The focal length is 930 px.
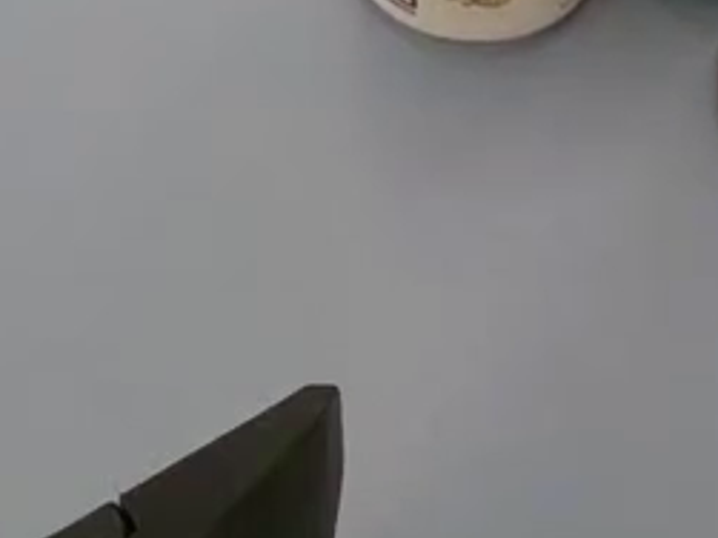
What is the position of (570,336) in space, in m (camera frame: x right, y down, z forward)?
(0.042, 0.013, 0.178)

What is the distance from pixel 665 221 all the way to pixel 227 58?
0.099 meters

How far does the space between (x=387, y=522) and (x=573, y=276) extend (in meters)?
0.060

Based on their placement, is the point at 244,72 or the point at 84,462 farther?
the point at 244,72

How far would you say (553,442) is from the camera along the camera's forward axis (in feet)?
0.564

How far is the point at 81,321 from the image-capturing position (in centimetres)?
18.9

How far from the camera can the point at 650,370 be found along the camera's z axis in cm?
17.4

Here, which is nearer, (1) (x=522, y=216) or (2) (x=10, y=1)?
(1) (x=522, y=216)

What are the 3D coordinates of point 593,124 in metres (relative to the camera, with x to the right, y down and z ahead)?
(0.050, -0.031, 0.193)

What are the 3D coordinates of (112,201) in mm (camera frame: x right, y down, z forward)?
(-49, -14, 196)

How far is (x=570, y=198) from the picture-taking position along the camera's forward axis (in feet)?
0.616

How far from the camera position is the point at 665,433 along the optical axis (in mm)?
170

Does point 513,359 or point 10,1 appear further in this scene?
point 10,1

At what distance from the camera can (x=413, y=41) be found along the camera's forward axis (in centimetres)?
20.3

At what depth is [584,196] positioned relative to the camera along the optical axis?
18.8 cm

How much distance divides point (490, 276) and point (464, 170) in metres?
0.024

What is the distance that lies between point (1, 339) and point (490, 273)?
0.312 ft

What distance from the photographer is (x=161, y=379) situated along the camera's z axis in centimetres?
18.3

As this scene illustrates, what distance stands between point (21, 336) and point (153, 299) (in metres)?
0.025

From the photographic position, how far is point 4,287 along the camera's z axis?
7.57 inches

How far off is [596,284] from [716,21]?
2.74 inches
